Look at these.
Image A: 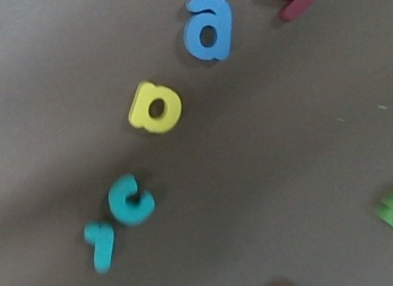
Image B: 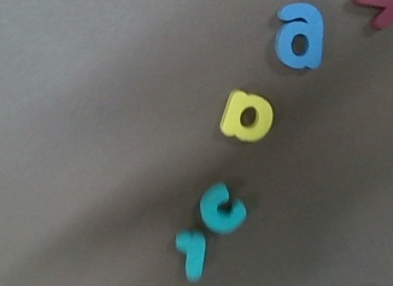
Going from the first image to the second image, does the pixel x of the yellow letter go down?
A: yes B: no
B: no
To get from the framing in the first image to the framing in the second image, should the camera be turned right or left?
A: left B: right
A: left
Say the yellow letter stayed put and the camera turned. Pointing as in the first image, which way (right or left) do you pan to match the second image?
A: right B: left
B: left
